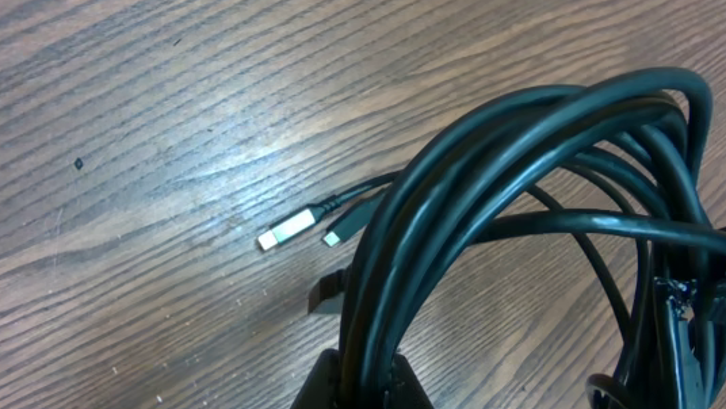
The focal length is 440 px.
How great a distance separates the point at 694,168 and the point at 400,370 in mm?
91

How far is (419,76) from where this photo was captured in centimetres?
26.0

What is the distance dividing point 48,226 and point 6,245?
0.02 metres

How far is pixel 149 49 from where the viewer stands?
0.709ft

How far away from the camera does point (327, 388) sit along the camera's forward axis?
74mm

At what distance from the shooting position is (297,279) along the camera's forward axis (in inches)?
8.72

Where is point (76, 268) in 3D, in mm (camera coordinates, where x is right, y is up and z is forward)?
(-125, -28, 193)

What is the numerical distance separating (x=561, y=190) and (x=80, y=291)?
0.27 m

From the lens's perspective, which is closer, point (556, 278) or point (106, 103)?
point (106, 103)

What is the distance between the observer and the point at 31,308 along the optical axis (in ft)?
0.61

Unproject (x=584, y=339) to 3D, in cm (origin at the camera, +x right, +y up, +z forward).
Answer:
(13.9, -8.5, 27.0)

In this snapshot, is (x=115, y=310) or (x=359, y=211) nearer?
(x=115, y=310)

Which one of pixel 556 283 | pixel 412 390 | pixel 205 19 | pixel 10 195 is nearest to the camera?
pixel 412 390

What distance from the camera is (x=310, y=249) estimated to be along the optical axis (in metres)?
0.23

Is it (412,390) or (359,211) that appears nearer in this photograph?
(412,390)

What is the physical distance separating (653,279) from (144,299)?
0.20 m

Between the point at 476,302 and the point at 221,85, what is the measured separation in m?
0.18

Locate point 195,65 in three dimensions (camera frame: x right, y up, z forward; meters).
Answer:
(-0.083, 0.069, 0.222)

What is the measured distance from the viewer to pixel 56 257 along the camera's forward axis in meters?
0.19

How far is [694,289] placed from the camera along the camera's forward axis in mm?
113

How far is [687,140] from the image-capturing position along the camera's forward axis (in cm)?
10.3

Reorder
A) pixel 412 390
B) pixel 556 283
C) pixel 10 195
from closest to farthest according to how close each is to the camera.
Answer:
pixel 412 390 → pixel 10 195 → pixel 556 283

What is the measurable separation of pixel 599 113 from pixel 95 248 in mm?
202
